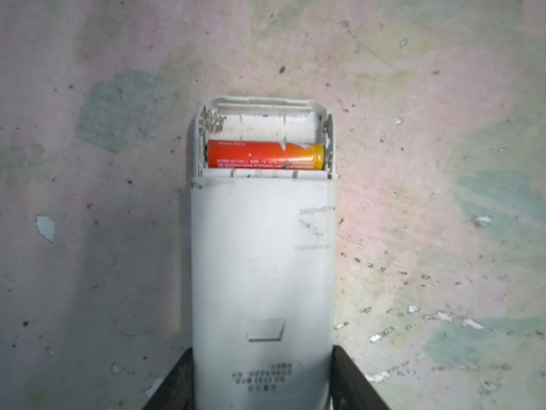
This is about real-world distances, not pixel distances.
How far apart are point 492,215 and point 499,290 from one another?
0.030 meters

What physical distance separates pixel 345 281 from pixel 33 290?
0.505 ft

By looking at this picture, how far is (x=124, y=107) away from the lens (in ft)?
0.341

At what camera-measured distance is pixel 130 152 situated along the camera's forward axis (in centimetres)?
10.4

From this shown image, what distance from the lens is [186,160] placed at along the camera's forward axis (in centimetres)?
10.3

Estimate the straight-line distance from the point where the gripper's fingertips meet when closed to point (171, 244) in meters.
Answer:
0.060

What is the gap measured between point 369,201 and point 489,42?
0.070 m

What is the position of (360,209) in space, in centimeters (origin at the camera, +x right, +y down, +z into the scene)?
(3.7, 0.3, 10.0)

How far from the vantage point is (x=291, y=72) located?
101 millimetres

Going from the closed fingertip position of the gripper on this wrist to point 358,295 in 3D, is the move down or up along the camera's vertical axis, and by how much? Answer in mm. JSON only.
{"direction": "up", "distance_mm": 21}

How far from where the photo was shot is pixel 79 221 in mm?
106

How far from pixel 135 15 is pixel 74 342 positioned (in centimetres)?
14.8

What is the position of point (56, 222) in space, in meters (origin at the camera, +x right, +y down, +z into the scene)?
(-0.106, 0.008, 0.106)

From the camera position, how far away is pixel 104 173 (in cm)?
10.5

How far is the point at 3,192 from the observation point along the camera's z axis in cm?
10.7

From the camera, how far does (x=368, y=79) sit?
0.099 metres

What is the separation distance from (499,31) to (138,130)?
150mm

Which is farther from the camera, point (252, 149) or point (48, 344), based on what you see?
point (48, 344)

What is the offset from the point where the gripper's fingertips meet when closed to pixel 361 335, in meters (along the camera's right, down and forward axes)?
(0.045, -0.003, 0.011)

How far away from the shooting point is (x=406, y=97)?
0.324 ft

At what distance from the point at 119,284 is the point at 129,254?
15 mm

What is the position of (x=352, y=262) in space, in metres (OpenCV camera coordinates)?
(0.034, 0.024, 0.100)

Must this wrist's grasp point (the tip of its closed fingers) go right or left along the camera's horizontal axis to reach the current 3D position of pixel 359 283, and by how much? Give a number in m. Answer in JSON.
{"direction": "right", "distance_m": 0.043}
